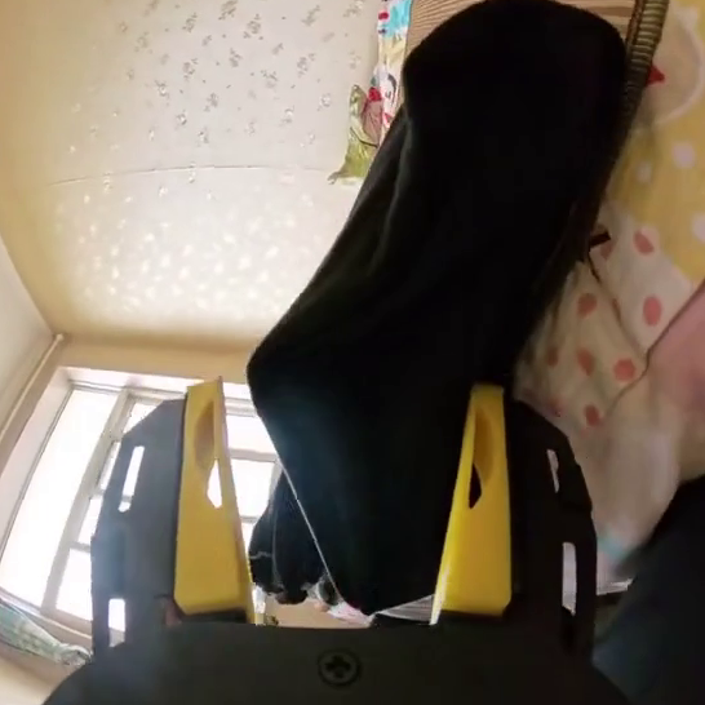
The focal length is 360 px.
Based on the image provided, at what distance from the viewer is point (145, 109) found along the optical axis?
1406 mm

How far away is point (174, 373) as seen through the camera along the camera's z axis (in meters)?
2.522

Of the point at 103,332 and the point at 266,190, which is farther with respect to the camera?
the point at 103,332

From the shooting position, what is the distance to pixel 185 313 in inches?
96.62

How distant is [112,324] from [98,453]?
101.4cm

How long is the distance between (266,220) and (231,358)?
115.7 centimetres

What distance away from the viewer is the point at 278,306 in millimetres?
2403

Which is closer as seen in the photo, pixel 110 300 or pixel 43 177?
pixel 43 177

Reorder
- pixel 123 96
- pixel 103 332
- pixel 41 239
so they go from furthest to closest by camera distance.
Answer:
pixel 103 332
pixel 41 239
pixel 123 96

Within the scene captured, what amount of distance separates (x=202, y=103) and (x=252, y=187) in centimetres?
51.4

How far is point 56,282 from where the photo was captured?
2.148 meters

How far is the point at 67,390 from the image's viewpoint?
2521mm

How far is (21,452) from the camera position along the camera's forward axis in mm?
1948

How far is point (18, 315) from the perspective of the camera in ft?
6.859

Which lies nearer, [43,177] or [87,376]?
[43,177]

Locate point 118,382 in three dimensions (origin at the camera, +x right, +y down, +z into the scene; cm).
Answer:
(-189.7, 21.1, 255.9)

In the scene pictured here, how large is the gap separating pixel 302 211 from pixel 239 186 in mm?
366

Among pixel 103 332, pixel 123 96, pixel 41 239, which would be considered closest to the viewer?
pixel 123 96

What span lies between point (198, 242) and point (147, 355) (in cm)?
112.0

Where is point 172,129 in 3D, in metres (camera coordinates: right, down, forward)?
(-0.885, -1.141, 1.512)

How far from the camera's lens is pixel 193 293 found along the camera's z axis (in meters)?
2.330

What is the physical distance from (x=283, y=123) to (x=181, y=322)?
1.611 m

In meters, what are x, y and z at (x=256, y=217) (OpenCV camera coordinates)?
(-0.531, -0.762, 1.924)
